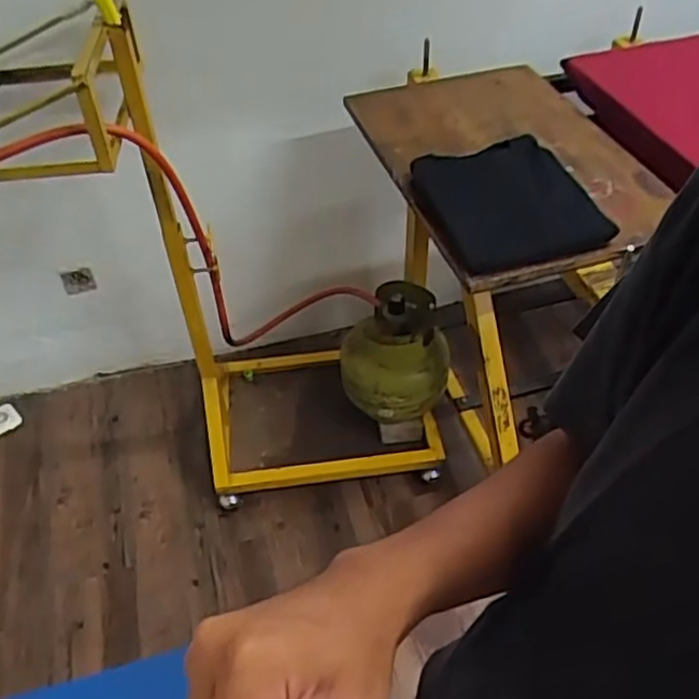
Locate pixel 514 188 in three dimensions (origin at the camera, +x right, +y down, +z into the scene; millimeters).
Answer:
(266, -259, 1137)

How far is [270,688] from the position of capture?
246mm

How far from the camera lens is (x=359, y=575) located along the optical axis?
0.32 m

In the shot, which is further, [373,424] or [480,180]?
[373,424]

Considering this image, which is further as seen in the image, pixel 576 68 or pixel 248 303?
pixel 248 303

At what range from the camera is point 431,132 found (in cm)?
140.7

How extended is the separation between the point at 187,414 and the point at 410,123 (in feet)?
3.47

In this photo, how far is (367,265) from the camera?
79.54 inches

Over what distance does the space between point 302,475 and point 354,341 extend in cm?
35.7

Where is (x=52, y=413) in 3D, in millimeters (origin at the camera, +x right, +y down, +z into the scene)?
(-829, 178, 1969)

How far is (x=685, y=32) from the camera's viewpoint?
1650mm

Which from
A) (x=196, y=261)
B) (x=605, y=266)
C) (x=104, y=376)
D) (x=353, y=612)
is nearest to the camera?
(x=353, y=612)

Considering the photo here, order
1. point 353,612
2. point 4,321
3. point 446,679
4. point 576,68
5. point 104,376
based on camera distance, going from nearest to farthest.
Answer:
point 353,612, point 446,679, point 576,68, point 4,321, point 104,376

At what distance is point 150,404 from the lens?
199.8 centimetres

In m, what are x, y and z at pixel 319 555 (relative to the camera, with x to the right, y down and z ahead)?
(-0.068, 0.473, 1.624)

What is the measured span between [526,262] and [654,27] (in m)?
0.94

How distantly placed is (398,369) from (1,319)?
1.04m

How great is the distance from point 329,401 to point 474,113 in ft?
2.49

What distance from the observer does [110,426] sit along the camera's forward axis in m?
1.98

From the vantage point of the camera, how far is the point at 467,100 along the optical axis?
1.46 meters

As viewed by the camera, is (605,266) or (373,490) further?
(373,490)

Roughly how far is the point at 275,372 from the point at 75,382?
0.58 metres

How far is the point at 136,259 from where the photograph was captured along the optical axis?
176.8 cm
